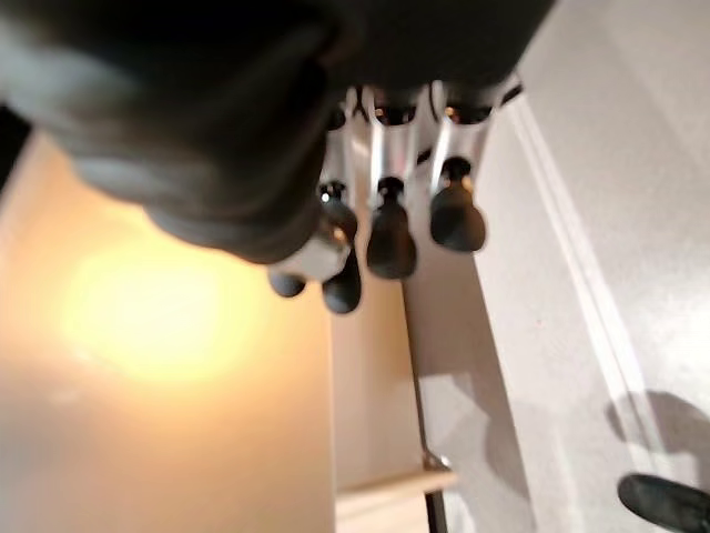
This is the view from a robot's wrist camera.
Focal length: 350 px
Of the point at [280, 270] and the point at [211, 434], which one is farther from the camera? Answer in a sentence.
Measured from the camera, the farther of the point at [211, 434] and the point at [280, 270] is the point at [211, 434].
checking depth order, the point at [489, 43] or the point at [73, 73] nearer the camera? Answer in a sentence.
Of the point at [489, 43] and the point at [73, 73], nearest the camera position is the point at [73, 73].
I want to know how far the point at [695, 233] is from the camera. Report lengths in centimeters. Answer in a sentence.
The distance between the lens and the point at [695, 233] is 56.1 centimetres.
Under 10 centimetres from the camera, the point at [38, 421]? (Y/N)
N.
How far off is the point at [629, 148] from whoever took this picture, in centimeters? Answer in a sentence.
From the viewpoint of this photo, the point at [629, 148] is 65.7 centimetres away.
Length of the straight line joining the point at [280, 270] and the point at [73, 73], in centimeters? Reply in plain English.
Straight-line distance, the point at [280, 270] to the point at [73, 73]: 7.7 centimetres.
